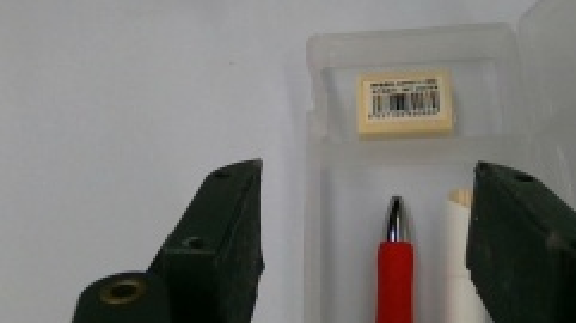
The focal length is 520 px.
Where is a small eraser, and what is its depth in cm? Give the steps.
Location: (405, 96)
Edges: (356, 106), (449, 102)
Span in the image = sqrt((449 - 356)^2 + (106 - 102)^2) = 93 px
Actual span: about 3.1 cm
Distance from the camera = focal length * actual span / span in the image = 520 * 3.1 / 93 = 17.3 cm
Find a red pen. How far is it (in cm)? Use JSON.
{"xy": [395, 295], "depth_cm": 15.9}
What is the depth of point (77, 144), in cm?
20.5
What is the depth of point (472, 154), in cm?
18.2
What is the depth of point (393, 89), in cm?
17.9
